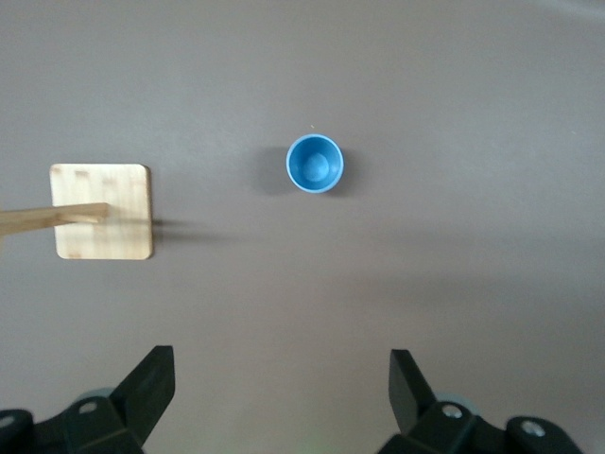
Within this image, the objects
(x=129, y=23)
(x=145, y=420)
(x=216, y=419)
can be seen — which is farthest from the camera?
(x=216, y=419)

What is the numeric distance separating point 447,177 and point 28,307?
767 mm

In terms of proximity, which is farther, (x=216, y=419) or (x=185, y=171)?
(x=216, y=419)

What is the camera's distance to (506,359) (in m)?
0.657

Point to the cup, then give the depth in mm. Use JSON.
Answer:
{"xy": [315, 164], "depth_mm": 611}

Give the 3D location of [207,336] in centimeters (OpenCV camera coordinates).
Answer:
(-17.5, 18.8, 65.2)

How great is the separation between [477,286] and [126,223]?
61.8 cm

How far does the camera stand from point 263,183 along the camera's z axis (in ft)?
2.027

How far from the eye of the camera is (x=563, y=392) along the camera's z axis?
2.181ft

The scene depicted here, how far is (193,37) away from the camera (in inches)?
23.11

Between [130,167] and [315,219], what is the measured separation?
320 mm

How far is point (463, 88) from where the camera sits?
23.49 inches

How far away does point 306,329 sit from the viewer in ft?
2.134

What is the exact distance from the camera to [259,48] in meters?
0.589

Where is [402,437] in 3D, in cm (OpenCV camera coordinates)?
(2.4, 5.0, 8.9)

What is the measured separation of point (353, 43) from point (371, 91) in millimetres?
80

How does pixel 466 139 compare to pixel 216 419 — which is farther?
pixel 216 419

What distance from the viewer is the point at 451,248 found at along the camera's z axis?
2.071ft
